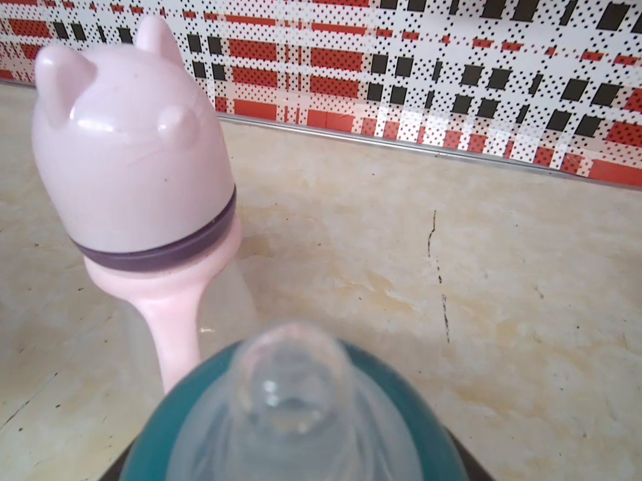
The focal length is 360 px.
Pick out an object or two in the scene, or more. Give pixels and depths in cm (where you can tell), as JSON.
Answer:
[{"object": "nipple", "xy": [288, 384]}, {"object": "pink bottle", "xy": [132, 161], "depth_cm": 11.1}]

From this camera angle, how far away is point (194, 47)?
0.50 m

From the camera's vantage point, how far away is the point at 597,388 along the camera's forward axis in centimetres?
25.9

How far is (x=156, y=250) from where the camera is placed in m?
0.13

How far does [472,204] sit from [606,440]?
219 millimetres

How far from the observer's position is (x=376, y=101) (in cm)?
50.3

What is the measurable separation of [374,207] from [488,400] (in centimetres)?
19.6

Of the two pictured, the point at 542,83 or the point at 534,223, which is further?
the point at 542,83

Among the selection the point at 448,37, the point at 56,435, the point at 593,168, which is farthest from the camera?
the point at 593,168

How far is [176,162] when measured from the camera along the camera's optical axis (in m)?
0.12

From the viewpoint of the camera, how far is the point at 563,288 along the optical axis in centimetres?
32.3

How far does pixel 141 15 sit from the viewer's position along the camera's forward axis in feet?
1.60

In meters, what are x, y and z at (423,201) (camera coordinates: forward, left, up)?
(0.392, -0.105, 0.037)

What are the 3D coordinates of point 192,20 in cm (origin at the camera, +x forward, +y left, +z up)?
(48.0, 17.3, 27.4)

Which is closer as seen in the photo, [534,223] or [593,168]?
[534,223]

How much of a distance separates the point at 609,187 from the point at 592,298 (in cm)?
17.2

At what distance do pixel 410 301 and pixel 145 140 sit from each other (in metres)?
0.24

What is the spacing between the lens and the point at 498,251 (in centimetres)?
35.0
